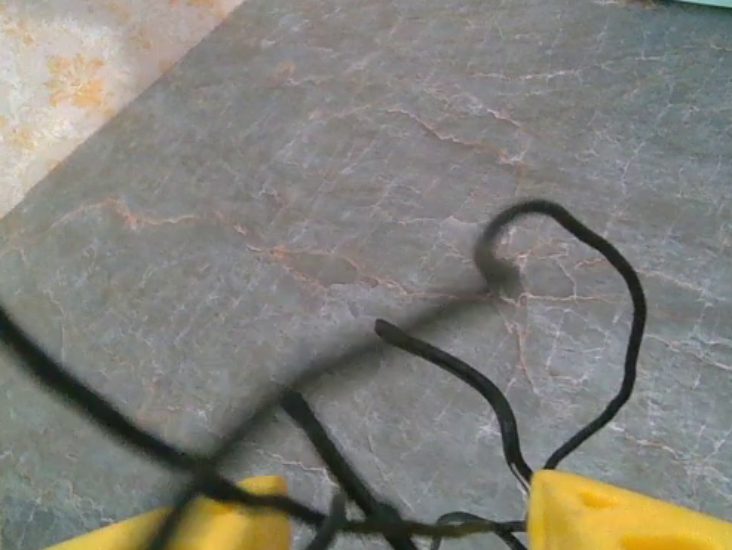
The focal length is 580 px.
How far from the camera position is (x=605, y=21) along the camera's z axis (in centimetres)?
26.7

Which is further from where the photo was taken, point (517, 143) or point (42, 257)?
point (42, 257)

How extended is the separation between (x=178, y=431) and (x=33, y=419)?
118 mm

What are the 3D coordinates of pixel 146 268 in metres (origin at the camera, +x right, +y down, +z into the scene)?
(-0.131, -0.004, 0.355)

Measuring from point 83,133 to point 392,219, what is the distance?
42.2 cm

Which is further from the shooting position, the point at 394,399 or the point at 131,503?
the point at 131,503

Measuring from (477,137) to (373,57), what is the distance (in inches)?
4.95

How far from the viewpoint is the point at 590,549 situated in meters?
0.065

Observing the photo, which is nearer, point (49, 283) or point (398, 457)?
point (398, 457)

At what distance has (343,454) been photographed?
0.207m

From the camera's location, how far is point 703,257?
0.583 ft

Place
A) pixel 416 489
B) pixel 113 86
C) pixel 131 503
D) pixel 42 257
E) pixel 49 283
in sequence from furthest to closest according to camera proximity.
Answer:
pixel 113 86 > pixel 42 257 > pixel 49 283 > pixel 131 503 > pixel 416 489

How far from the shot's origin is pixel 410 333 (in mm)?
222

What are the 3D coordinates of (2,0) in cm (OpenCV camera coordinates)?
(-29.4, -22.2, 48.9)

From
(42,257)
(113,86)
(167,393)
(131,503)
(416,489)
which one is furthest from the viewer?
(113,86)

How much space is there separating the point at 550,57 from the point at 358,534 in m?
0.225

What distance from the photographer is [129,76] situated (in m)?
0.558

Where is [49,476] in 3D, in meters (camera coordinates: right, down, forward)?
(-0.153, 0.097, 0.288)

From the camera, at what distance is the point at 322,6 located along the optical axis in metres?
0.442

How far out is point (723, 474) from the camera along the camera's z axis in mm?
142

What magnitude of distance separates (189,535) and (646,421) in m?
0.134

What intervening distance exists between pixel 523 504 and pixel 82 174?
0.459 m

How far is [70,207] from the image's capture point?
0.469 m
